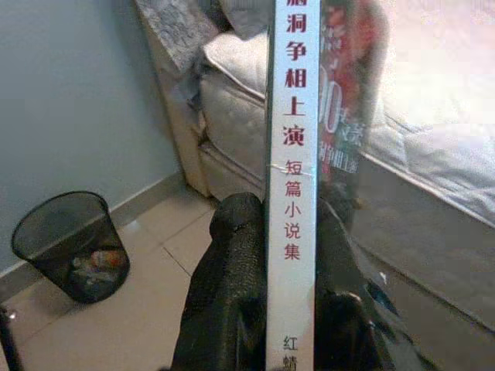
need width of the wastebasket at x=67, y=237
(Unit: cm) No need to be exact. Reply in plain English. The wastebasket at x=67, y=237 measures 33 centimeters across.
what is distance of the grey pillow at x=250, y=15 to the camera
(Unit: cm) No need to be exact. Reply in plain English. The camera sees the grey pillow at x=250, y=15 at a depth of 79 centimeters.
